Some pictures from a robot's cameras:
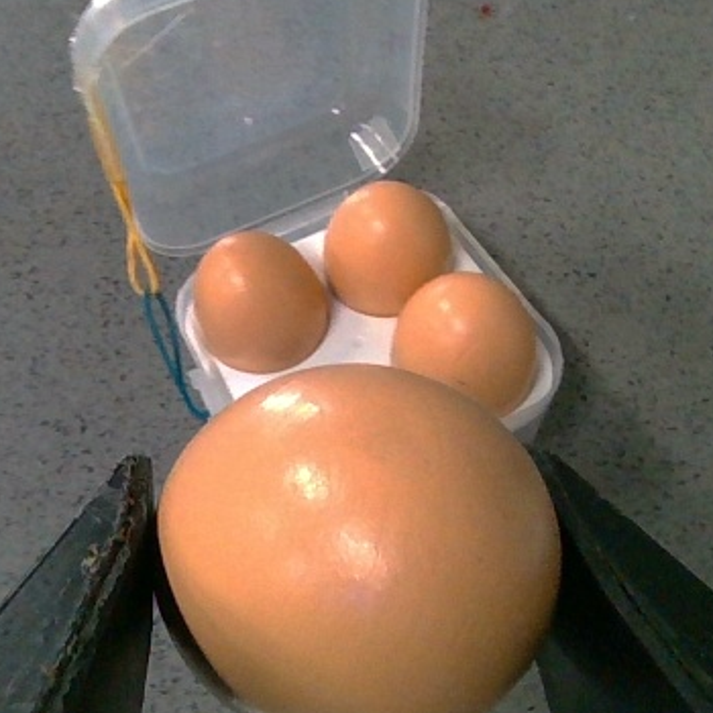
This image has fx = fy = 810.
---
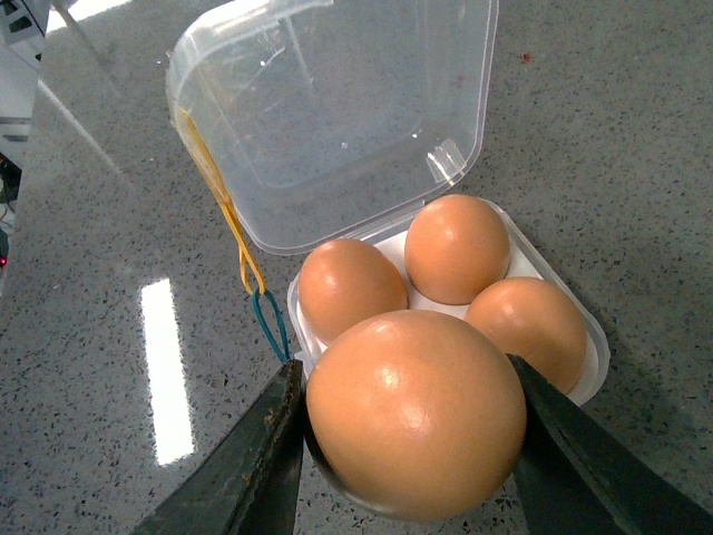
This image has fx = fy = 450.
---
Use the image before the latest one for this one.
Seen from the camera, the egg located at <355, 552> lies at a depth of 3 inches.
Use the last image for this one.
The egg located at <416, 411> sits 3 inches from the camera.
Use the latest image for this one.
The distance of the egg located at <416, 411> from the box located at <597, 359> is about 4 inches.
